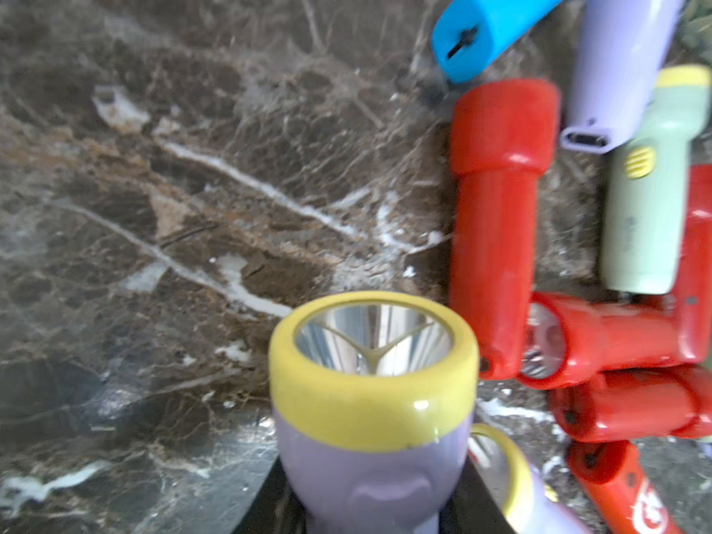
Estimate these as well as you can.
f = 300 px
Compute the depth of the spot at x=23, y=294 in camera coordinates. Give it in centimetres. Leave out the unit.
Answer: 10.3
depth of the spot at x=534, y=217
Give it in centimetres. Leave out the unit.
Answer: 13.5
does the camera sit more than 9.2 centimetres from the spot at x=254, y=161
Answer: Yes.
